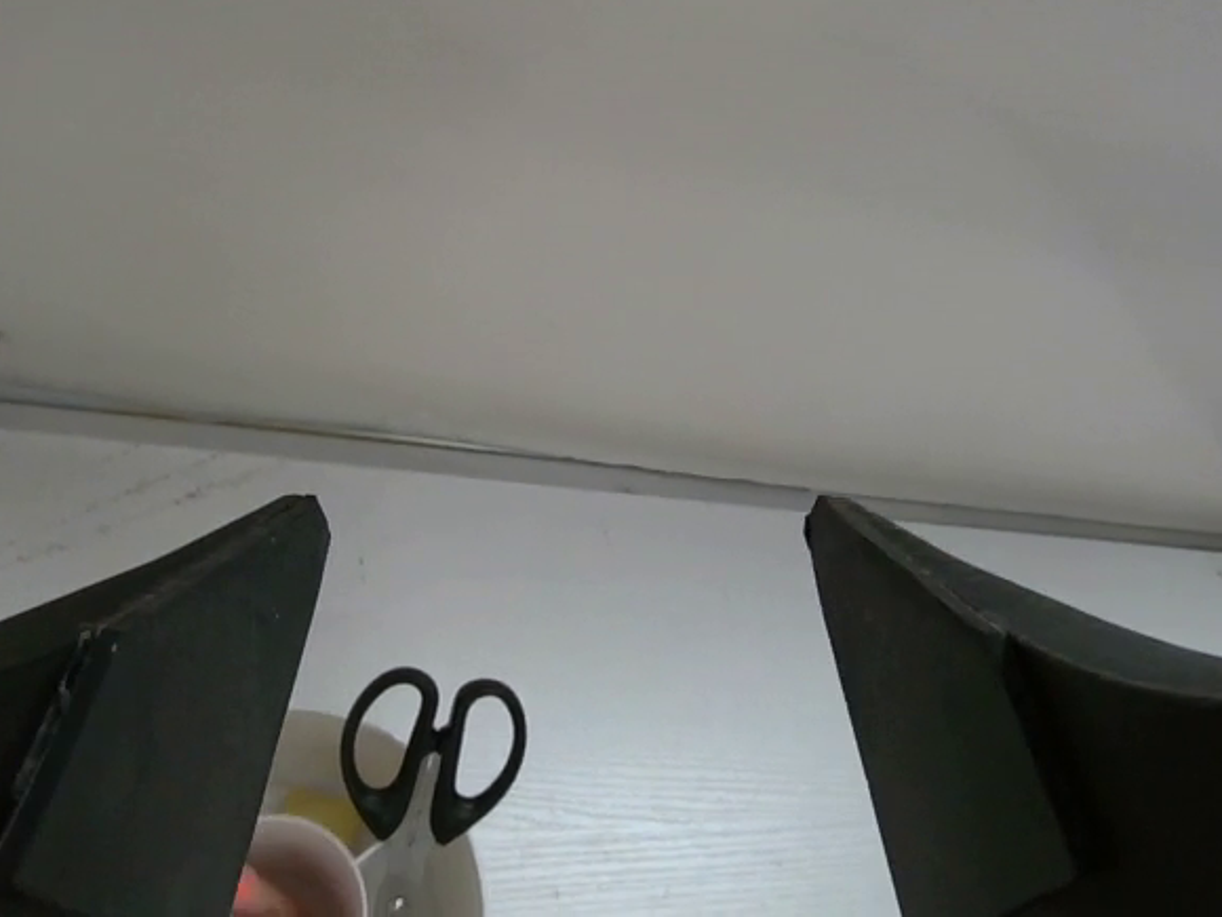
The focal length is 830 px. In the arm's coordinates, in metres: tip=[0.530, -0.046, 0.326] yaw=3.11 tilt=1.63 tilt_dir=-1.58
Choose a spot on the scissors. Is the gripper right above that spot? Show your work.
Scissors: pixel (435, 747)
Where the gripper would land: (400, 838)
Error right in the image ~ 0.005 m
Error up in the image ~ 0.026 m
Image right, in the arm's axes = (cos(yaw), sin(yaw)) = (cos(3.11), sin(3.11)) = (-1.000, 0.032)
Image up, in the arm's axes = (-sin(yaw), cos(yaw)) = (-0.032, -1.000)
Move = error right * image right + error up * image up = 0.005 * (-1.000, 0.032) + 0.026 * (-0.032, -1.000) = (-0.006, -0.026) m
Target = tip + move = (0.530, -0.046) + (-0.006, -0.026) = (0.524, -0.072) m
Length of the move = sqrt((-0.006)**2 + (-0.026)**2) = 0.027 m
Lined up (within 0.02 m)? 0.027 >= 0.02, so no
